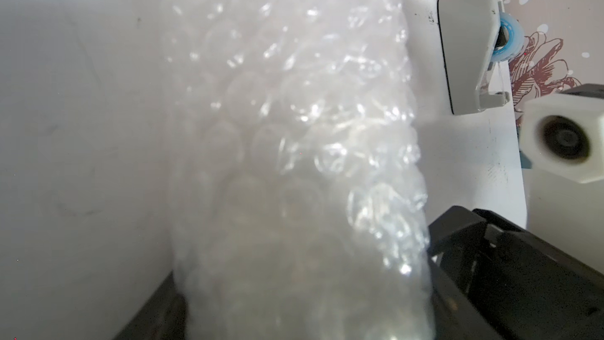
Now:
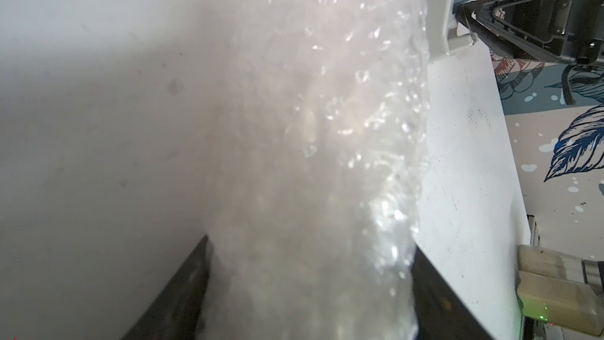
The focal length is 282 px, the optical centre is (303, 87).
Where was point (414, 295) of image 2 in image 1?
on the gripper
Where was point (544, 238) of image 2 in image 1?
hidden
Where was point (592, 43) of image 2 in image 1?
moved
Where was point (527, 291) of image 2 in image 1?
out of view
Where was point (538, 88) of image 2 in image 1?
hidden
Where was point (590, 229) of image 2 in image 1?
hidden
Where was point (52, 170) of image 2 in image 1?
[146, 212]
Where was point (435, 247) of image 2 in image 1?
hidden
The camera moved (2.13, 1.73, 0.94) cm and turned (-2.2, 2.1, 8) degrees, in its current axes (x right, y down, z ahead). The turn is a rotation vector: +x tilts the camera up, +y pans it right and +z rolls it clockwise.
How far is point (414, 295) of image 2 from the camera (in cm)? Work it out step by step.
Match in image 1: it moves with the camera, so can't triangulate
Estimated depth ≈ 7.6 cm
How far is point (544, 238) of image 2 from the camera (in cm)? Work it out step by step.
Match in image 1: hidden, so can't triangulate
Estimated depth ≈ 60.1 cm
